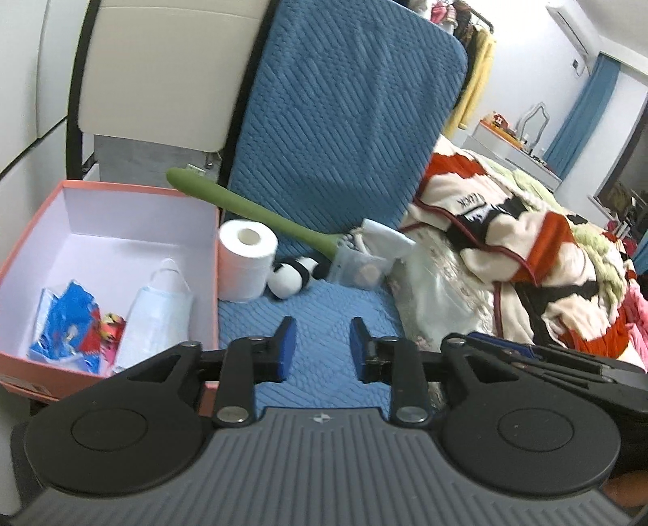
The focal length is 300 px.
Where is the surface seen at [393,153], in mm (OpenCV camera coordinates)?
(127, -186, 532)

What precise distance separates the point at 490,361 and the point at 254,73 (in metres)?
0.475

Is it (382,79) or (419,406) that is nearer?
(419,406)

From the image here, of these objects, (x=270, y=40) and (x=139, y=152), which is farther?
(x=139, y=152)

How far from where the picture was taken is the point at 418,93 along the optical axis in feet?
1.546

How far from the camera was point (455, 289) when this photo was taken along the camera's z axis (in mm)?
505

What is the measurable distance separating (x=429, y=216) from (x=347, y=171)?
19.9 cm

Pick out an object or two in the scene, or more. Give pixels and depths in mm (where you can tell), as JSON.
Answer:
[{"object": "blue wrapper", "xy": [64, 324]}, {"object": "box", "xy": [101, 190], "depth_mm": 406}, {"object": "face mask", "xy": [157, 307], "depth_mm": 410}, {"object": "blue mat", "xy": [319, 315], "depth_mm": 528}]

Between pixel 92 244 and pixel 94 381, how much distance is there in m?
0.348

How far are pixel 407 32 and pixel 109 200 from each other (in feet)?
1.909

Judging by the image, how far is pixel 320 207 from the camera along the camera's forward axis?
22.70 inches

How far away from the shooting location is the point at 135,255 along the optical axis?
1.541 feet

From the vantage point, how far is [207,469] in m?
0.042

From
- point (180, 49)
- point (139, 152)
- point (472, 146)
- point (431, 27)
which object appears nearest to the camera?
point (180, 49)

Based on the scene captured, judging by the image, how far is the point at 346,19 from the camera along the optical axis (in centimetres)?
36.6

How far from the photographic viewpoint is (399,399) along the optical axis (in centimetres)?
6.7

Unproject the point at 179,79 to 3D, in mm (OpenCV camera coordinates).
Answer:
(-230, -277, 383)

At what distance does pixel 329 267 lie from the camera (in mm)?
615
